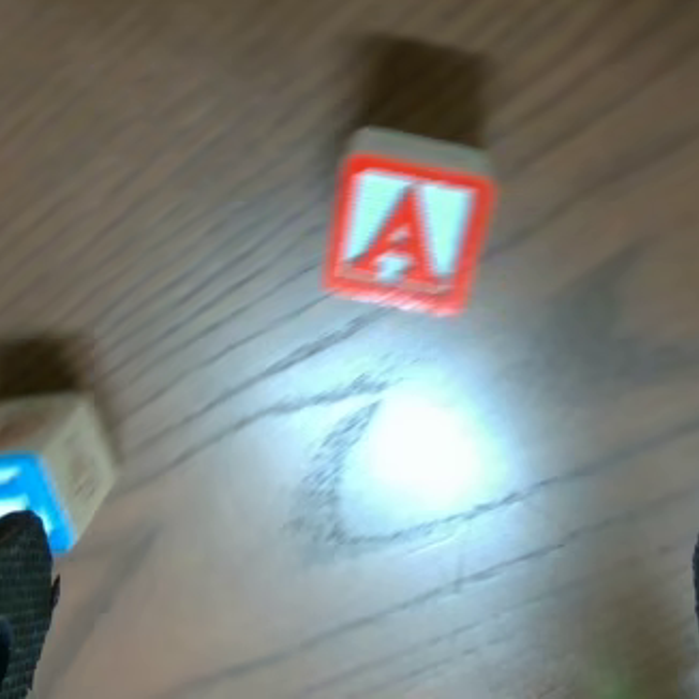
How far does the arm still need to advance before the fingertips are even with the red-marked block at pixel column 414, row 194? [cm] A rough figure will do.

6

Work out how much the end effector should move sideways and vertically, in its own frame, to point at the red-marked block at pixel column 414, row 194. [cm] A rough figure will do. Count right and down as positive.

1, -4

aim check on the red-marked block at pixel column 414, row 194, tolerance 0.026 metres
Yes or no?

No

